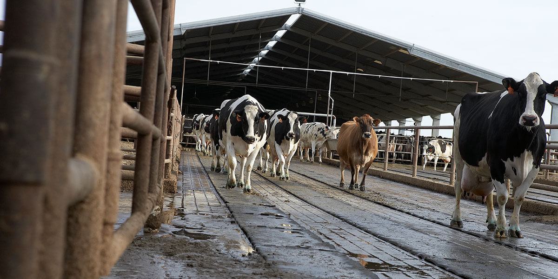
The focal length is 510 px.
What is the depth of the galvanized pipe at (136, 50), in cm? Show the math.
Edges: (126, 48), (144, 51)
Real size ≈ 13.0 cm
Apparent size = √((144 − 126)² + (51 − 48)²) = 18 px
Distance = focal length × real size / apparent size = 510 × 13.0 / 18 = 368.3 cm
